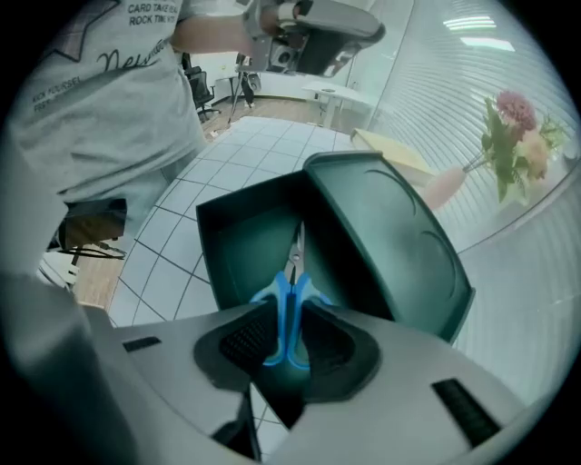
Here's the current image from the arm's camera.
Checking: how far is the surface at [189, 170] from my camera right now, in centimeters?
22.0

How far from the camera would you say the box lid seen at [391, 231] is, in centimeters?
12.4

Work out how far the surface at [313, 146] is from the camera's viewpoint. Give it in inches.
11.3

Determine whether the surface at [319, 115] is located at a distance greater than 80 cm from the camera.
Yes

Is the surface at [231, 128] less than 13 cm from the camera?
No

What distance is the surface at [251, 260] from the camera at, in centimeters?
15.6

